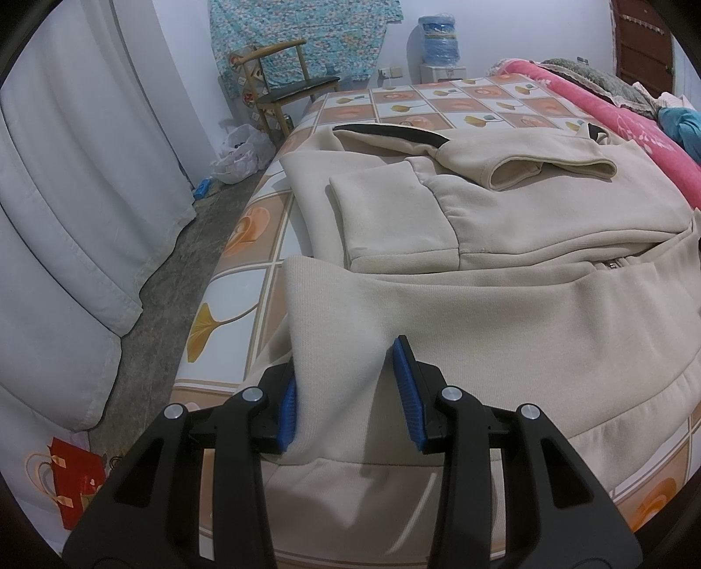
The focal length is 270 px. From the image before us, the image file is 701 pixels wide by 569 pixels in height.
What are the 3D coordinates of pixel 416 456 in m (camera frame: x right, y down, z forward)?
(0.026, 0.075, 0.093)

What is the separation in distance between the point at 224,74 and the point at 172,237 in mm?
1263

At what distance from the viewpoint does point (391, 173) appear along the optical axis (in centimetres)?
20.0

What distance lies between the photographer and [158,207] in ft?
3.549

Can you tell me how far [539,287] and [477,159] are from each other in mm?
114

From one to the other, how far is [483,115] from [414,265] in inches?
13.74

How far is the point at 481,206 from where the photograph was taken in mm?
157

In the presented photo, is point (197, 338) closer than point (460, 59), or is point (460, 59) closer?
point (197, 338)

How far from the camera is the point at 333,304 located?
0.347ft

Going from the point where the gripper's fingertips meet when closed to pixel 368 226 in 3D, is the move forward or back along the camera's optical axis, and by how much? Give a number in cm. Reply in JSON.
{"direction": "forward", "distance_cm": 3.3}

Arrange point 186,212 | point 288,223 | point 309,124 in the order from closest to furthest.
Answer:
1. point 288,223
2. point 309,124
3. point 186,212

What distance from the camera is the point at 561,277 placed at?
118mm

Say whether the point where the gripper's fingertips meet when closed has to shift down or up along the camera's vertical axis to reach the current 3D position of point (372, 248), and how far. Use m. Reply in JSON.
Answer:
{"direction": "up", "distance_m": 0.052}

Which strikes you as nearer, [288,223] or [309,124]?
[288,223]

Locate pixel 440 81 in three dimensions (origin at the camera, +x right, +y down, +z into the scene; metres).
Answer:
(0.590, -1.334, 1.398)

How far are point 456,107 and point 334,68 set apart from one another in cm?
164.1

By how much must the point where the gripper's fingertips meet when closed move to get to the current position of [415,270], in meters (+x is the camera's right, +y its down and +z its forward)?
(0.033, -0.039, 0.010)

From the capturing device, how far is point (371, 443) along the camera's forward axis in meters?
0.101

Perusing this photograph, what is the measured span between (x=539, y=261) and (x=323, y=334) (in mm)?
125

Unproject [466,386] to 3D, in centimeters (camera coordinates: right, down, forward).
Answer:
(5.1, 4.9, 10.8)

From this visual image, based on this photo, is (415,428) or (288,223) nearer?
(415,428)

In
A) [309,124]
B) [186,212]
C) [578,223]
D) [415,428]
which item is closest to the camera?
[415,428]

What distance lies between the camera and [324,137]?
0.246m

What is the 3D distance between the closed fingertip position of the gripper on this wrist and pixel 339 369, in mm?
34

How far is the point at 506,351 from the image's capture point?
0.112 m

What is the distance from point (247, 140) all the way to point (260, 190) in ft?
4.935

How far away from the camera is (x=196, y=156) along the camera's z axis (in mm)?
1374
